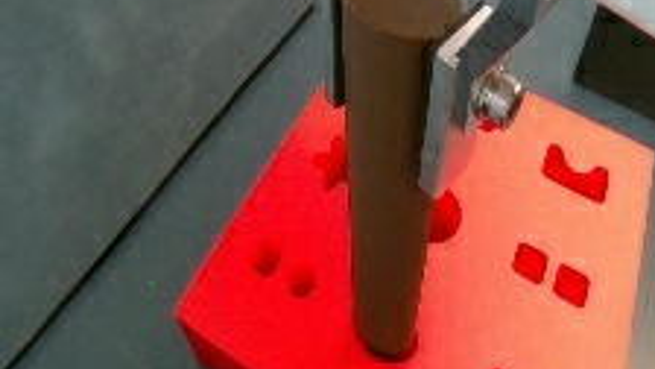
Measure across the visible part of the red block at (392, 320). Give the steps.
Actual span: about 24.1 cm
Edge pixels: (188, 290), (624, 355)
Apparent span = sqrt((624 - 188)^2 + (355 - 290)^2) = 441 px
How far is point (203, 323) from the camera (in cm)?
25.0
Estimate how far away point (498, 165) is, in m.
0.30
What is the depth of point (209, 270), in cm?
26.5
